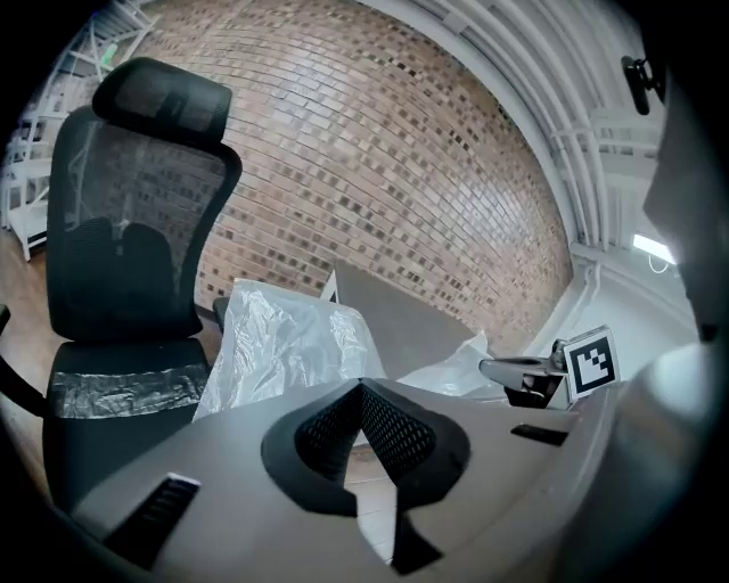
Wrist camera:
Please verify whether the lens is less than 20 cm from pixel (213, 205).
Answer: Nope
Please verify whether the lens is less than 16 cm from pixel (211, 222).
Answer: Nope
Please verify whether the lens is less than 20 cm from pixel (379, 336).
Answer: Nope
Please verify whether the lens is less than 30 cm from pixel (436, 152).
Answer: Nope
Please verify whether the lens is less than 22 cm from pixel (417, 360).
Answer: Nope
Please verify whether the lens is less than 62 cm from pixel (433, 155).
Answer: Nope
